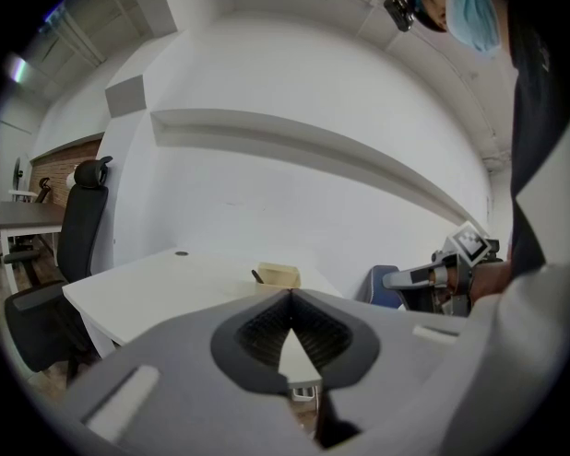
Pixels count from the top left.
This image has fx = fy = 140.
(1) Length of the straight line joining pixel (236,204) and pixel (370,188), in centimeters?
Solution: Best guess: 80.9 centimeters.
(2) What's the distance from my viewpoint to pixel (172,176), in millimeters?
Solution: That's 622 millimeters.
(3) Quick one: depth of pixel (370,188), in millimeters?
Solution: Roughly 786 millimeters from the viewpoint.
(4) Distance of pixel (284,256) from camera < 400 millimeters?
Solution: No
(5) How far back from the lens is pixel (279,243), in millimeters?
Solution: It's about 725 millimeters away.
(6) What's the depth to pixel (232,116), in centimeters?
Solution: 54.7 centimeters or so.
